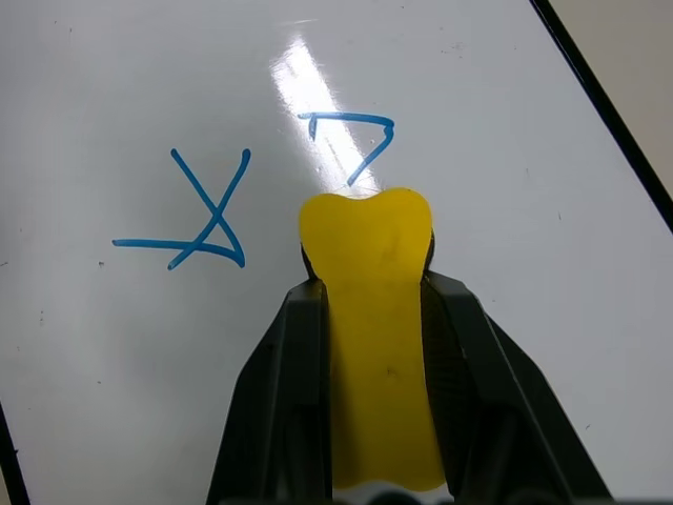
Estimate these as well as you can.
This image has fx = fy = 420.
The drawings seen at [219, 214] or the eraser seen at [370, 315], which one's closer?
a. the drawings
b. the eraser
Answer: b
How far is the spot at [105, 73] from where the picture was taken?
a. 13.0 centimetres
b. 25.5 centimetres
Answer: a
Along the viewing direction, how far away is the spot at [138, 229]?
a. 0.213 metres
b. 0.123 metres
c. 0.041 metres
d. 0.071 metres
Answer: b
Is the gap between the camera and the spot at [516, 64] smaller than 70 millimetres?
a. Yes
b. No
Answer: b
